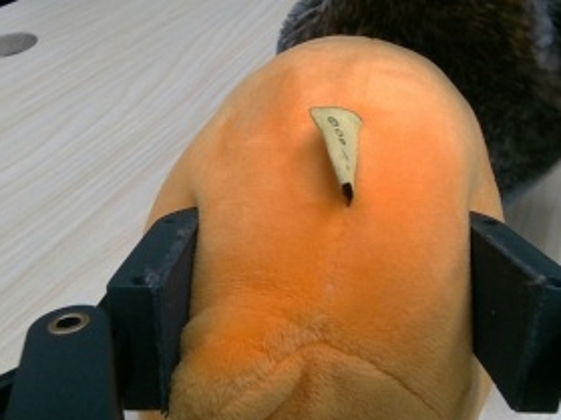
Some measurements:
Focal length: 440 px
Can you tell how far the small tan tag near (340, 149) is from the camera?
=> 79 mm
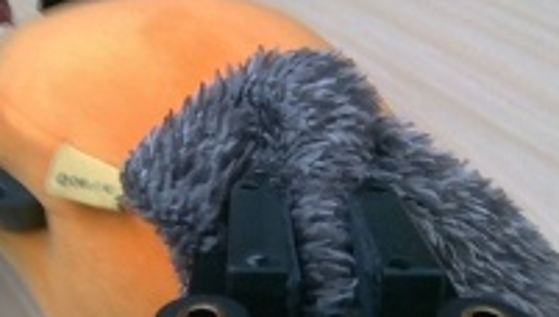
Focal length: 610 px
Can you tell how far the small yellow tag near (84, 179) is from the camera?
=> 120 mm
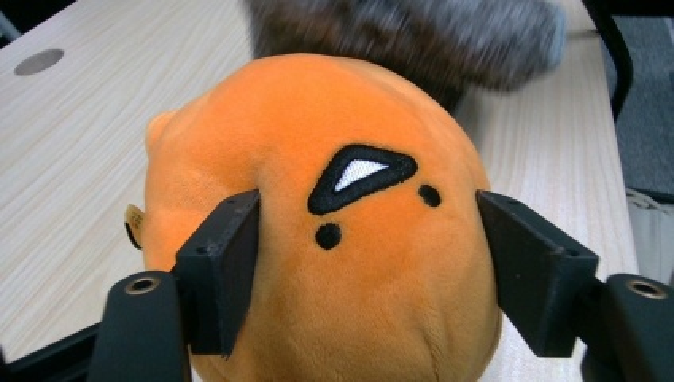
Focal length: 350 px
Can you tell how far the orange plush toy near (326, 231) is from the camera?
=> 81 mm
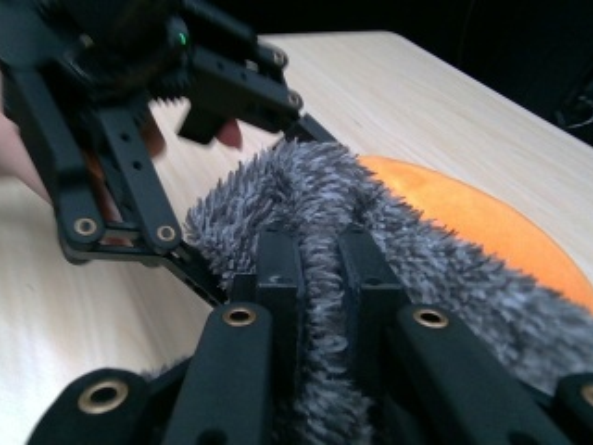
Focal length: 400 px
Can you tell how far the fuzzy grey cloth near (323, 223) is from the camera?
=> 102 mm
